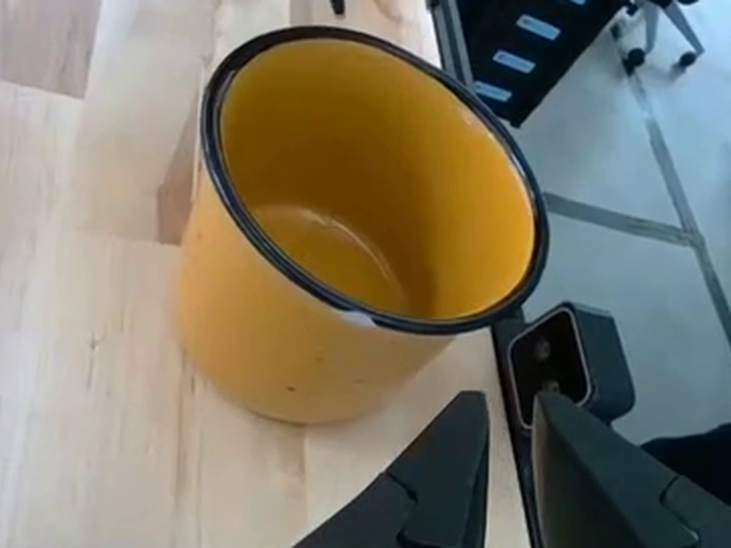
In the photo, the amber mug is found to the left of the gripper.
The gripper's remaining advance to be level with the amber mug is 17.6cm.
